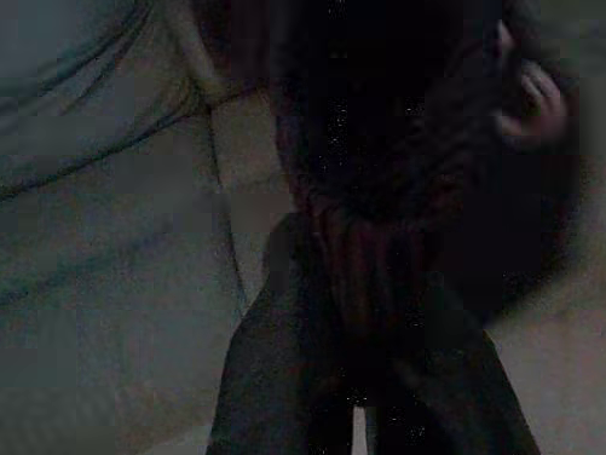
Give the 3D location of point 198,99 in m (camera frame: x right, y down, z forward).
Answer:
(-0.184, -0.226, 0.864)

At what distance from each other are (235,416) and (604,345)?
0.896 metres

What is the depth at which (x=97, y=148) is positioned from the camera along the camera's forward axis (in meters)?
0.832

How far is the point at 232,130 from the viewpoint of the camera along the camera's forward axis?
77.3 centimetres

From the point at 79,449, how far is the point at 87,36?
617 millimetres

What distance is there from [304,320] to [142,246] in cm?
60.9

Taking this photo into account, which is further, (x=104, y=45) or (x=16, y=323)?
(x=104, y=45)

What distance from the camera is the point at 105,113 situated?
2.700ft

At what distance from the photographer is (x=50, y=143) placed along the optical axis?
817 millimetres

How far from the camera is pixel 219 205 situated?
0.642 metres

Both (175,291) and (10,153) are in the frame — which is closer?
(175,291)

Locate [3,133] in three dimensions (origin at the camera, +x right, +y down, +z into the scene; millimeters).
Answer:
(-495, -155, 807)

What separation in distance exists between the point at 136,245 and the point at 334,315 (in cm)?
61.8

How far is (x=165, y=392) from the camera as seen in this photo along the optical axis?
0.535m

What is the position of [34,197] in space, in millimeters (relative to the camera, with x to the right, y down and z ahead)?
(-446, -49, 816)

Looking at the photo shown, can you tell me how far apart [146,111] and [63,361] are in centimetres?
45.0

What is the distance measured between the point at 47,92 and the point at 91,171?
14.4cm

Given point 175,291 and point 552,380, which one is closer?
point 175,291

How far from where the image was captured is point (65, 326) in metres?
0.573

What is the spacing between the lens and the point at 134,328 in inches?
21.55

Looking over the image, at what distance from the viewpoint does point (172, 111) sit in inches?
33.51
